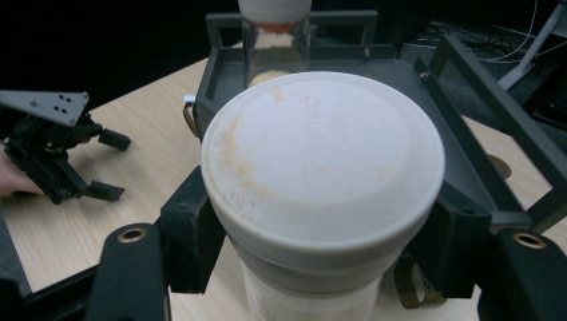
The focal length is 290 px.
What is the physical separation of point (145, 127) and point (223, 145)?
44.8cm

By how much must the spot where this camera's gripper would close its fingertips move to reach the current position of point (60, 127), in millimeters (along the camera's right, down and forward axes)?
(-249, -42, 200)

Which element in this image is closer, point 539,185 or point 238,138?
point 238,138

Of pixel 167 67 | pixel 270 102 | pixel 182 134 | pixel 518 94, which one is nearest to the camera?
pixel 270 102

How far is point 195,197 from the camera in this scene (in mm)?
74

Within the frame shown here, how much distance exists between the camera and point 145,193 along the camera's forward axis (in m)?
0.375

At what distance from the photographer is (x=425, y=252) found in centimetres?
8.0

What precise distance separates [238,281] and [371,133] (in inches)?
10.74

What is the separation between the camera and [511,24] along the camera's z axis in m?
2.355

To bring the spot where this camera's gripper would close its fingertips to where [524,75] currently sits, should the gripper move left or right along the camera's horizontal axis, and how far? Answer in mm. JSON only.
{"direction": "right", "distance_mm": 1765}

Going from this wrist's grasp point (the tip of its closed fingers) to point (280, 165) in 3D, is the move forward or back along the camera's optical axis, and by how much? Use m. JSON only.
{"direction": "back", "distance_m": 0.047}

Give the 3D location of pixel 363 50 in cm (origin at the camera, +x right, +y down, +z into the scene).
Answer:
(10.5, -14.4, 38.0)

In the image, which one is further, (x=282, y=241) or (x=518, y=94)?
(x=518, y=94)

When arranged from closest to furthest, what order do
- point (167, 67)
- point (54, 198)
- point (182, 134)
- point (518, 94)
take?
point (54, 198), point (182, 134), point (167, 67), point (518, 94)

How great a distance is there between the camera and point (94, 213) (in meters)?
0.354

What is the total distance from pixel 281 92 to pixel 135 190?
14.11 inches

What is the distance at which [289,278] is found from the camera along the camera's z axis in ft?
0.210

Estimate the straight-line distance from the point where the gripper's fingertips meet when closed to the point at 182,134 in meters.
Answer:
0.382

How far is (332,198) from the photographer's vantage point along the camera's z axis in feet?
0.197

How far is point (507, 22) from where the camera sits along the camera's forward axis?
7.741ft

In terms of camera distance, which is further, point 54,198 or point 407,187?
point 54,198

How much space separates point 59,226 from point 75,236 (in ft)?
0.092

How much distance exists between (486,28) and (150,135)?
3.012m

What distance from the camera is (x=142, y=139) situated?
1.461ft

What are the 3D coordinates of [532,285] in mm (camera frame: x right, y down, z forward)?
(46, 23, 53)

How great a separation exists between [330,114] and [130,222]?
344mm

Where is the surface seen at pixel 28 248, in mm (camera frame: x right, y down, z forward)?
(-283, 98, 322)
